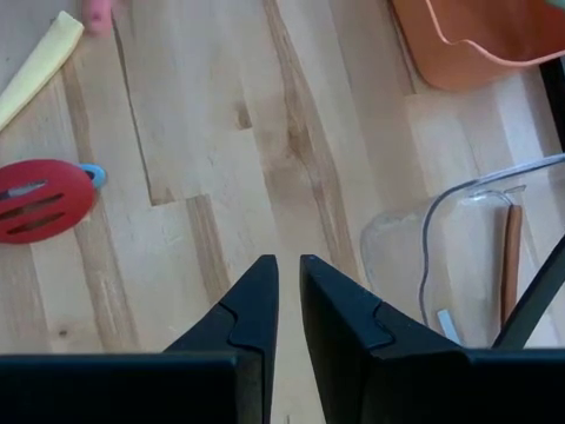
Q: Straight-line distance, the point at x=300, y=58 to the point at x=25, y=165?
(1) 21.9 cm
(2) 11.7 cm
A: 1
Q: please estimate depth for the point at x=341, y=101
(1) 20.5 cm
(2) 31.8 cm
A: 2
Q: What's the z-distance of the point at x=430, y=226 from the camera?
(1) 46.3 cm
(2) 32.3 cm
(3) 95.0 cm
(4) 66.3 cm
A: 2
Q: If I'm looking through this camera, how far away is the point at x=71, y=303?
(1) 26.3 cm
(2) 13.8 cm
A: 1
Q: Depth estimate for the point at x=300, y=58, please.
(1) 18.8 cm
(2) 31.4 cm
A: 2
